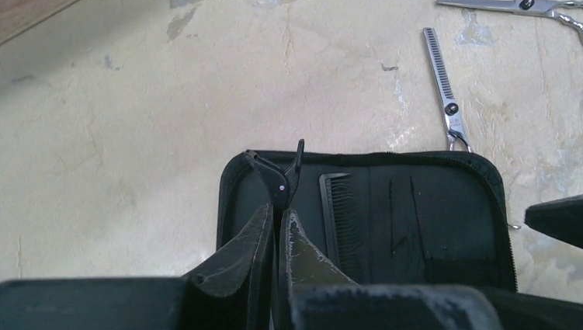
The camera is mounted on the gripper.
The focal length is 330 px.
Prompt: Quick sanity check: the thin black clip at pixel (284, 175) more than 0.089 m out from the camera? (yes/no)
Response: yes

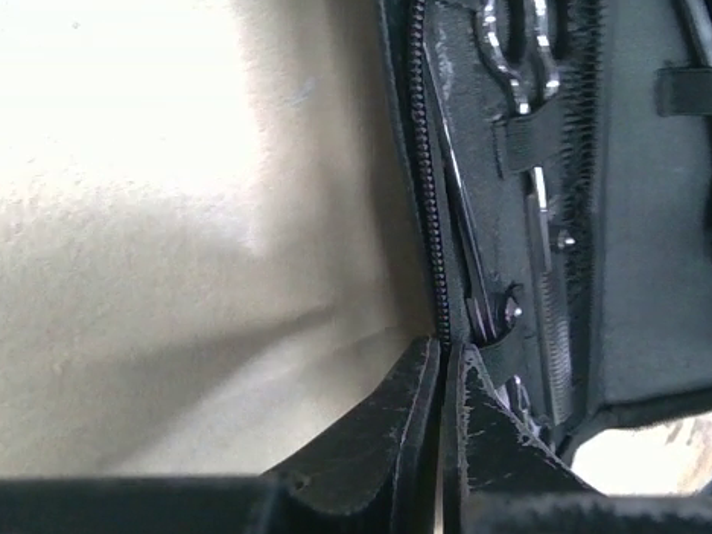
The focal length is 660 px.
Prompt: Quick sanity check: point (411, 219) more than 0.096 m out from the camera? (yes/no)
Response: yes

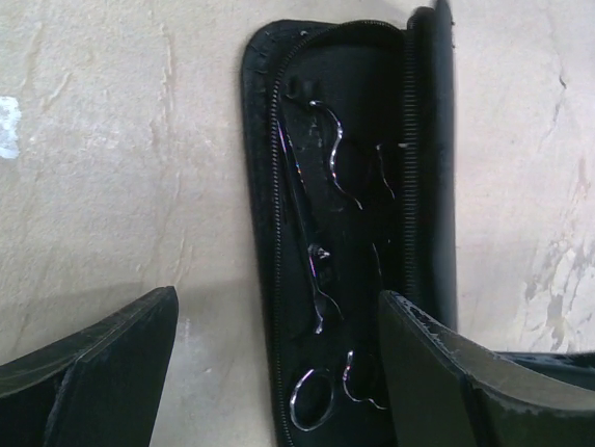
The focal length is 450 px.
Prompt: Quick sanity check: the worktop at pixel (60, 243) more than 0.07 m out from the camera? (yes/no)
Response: yes

